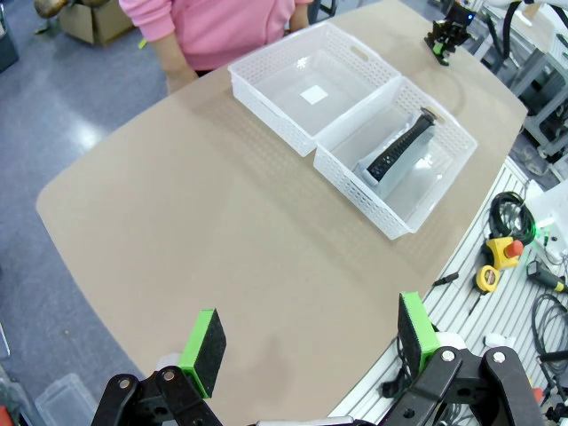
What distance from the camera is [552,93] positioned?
1.948m

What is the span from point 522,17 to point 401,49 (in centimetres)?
150.9

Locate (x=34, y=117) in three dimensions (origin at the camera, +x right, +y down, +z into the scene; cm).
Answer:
(-158.6, -63.6, 151.1)

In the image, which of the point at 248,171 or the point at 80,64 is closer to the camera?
the point at 248,171

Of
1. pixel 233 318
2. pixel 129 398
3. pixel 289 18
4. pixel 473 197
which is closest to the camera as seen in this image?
pixel 129 398

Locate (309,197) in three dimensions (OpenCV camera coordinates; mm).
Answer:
(39, -36, 544)

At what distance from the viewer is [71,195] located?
474mm

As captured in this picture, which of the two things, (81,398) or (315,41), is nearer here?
(315,41)

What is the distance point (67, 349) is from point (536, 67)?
3.445 meters

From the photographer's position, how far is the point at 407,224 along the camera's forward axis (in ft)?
1.694

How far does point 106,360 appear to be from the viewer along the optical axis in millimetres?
1139

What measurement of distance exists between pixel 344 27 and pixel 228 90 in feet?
1.329

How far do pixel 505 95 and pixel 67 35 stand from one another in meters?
2.828

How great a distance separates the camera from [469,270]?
69.7 cm

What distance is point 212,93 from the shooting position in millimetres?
596

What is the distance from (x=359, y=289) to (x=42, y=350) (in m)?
1.455

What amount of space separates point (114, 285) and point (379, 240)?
43.8cm

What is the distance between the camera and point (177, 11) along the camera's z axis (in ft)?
1.927

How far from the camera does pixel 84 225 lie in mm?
460

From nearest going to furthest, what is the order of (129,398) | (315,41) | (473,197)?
(129,398) → (473,197) → (315,41)

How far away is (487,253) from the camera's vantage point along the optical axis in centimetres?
70.7

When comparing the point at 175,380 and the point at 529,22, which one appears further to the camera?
the point at 529,22

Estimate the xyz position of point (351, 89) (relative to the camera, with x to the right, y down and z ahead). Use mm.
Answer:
(142, -283, 658)
